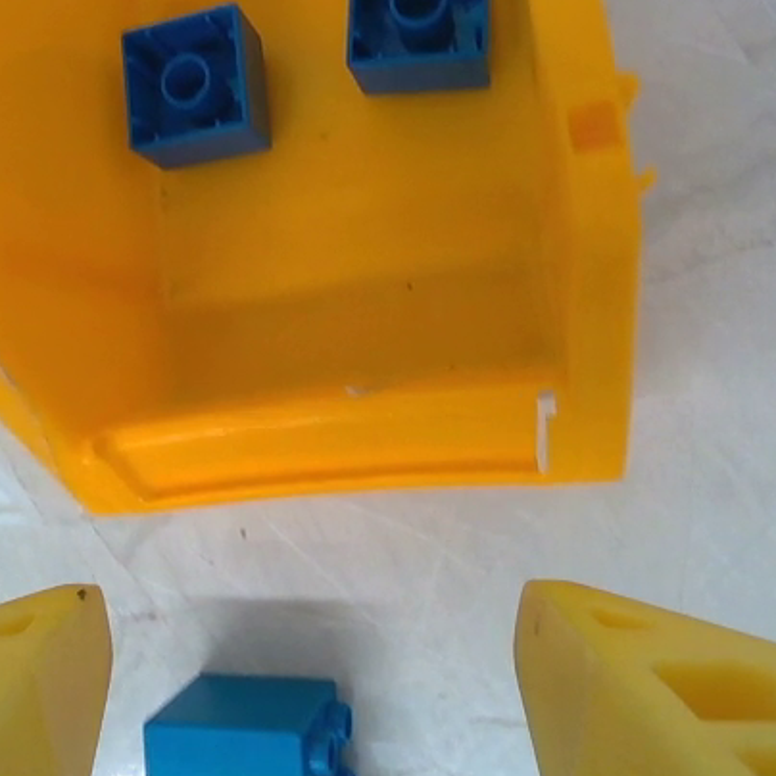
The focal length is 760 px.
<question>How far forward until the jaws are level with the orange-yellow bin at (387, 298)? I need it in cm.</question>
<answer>Roughly 10.9 cm ahead of the tips.</answer>
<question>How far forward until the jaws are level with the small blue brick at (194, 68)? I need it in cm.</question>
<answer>Roughly 13.1 cm ahead of the tips.</answer>
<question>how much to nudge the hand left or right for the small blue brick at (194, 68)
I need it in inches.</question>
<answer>1.1 in left or so.</answer>
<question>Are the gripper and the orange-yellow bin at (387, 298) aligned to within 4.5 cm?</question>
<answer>Yes.</answer>
